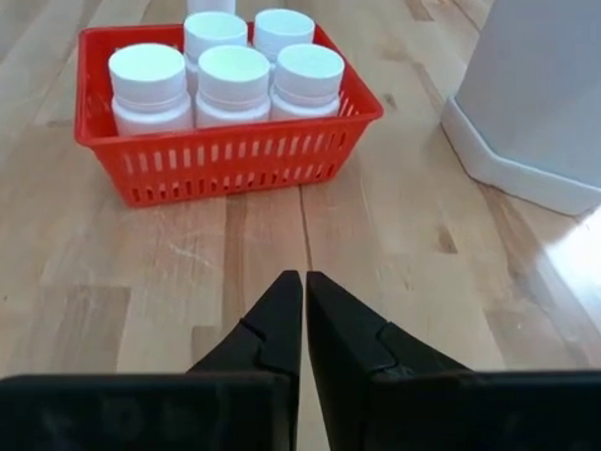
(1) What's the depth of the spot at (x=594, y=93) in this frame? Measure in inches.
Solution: 8.4
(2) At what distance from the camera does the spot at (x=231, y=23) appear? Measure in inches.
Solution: 9.0
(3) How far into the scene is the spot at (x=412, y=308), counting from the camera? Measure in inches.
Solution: 8.3
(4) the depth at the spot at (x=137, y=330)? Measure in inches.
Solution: 7.1
